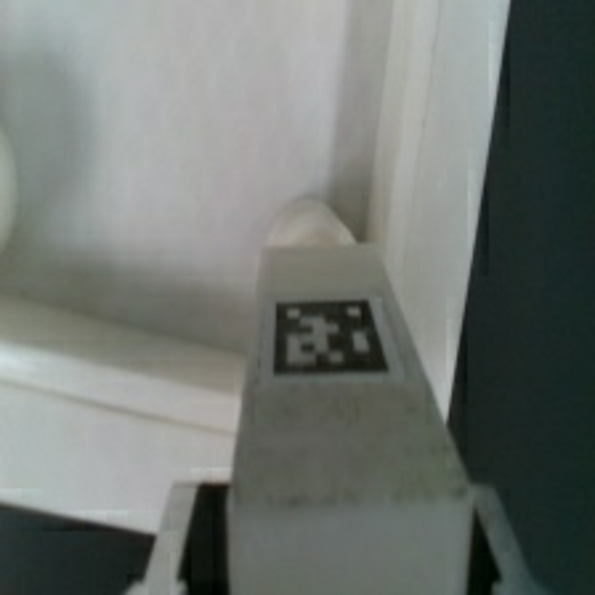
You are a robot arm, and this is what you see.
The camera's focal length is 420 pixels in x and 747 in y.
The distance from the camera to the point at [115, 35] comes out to 0.135m.
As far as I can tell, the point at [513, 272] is 0.161m from the camera.
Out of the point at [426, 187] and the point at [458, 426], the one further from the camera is the point at [458, 426].
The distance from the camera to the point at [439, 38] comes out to 0.120m.
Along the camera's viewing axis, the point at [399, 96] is 0.126m out.
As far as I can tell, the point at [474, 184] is 0.126m from the camera.
